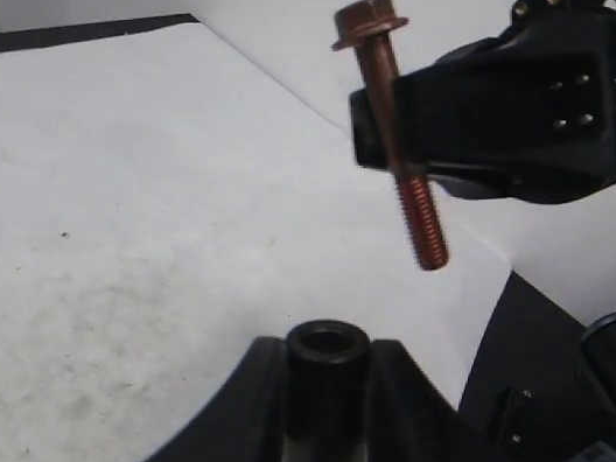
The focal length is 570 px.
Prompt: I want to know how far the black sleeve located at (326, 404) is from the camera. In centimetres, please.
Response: 11.0 cm

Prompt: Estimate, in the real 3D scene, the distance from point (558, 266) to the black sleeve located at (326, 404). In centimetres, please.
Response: 77.4 cm

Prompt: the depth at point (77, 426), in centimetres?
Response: 37.7 cm

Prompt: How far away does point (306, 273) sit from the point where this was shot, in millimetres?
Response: 585 mm

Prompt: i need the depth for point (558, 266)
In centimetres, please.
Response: 80.2 cm

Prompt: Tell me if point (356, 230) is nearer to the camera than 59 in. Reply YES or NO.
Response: YES

